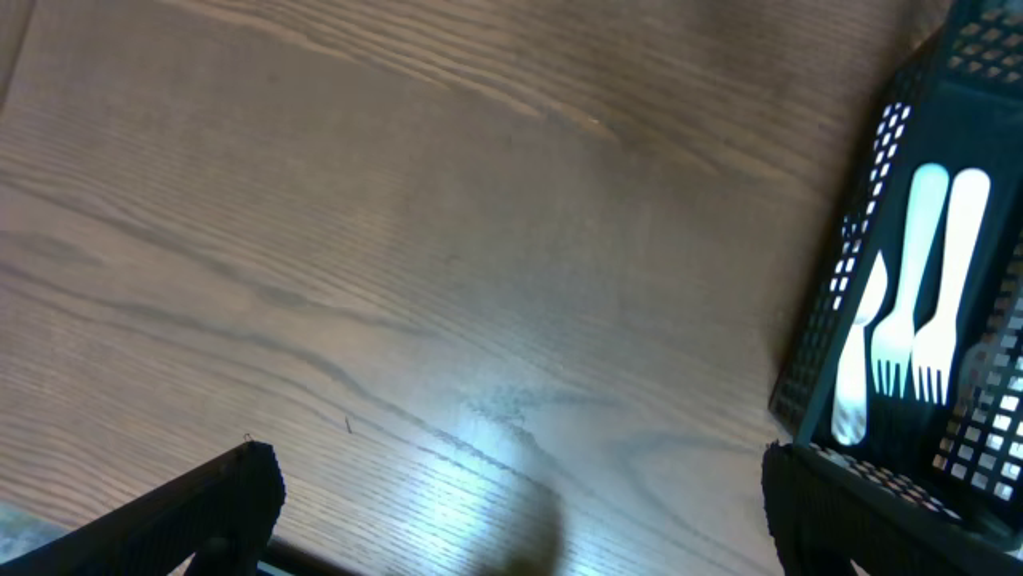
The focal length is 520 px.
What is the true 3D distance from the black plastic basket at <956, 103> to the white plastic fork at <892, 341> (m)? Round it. 0.17
